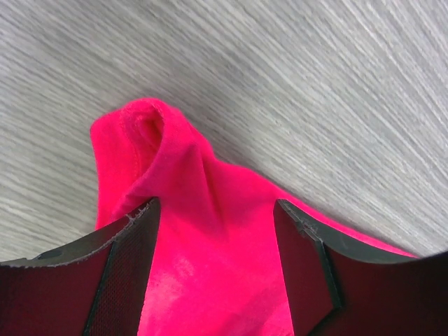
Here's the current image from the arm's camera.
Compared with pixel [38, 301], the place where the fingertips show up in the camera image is higher.
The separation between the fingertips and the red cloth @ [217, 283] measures 0.064 m.
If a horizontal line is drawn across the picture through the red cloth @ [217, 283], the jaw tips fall above it.
